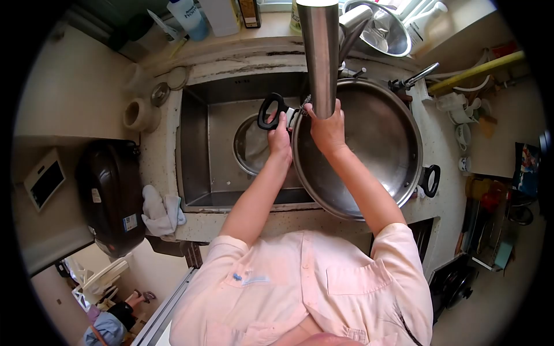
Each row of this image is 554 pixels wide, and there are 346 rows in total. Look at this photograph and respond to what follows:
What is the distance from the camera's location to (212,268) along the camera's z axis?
0.242 m

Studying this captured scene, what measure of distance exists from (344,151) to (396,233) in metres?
0.184

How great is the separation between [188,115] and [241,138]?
0.215 m

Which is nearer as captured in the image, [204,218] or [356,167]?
[356,167]

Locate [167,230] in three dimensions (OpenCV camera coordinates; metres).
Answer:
(-0.355, 0.170, 0.455)

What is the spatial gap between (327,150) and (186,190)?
445 millimetres

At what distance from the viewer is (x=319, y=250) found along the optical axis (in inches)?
13.09

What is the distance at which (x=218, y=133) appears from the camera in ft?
2.243

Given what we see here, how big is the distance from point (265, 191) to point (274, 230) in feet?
0.636

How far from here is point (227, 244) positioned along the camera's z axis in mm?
308

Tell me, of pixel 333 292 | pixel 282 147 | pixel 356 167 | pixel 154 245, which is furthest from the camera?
pixel 154 245

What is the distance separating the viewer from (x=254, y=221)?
349 mm

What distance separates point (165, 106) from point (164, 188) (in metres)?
0.269

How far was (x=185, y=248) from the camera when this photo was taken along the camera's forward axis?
67.4 cm

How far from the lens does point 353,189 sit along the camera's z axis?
0.316 m

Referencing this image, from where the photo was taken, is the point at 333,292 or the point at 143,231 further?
the point at 143,231

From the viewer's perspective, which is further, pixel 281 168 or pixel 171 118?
pixel 171 118

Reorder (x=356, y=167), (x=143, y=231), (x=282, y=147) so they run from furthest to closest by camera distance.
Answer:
(x=143, y=231) > (x=282, y=147) > (x=356, y=167)

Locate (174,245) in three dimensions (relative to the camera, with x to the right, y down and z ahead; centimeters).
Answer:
(-46.8, 30.5, 63.8)

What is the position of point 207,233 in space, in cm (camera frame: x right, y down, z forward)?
(-22.7, 17.7, 49.8)

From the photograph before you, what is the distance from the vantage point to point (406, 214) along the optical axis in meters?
0.501

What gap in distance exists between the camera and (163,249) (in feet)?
2.132

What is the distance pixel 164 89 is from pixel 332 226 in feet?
2.297
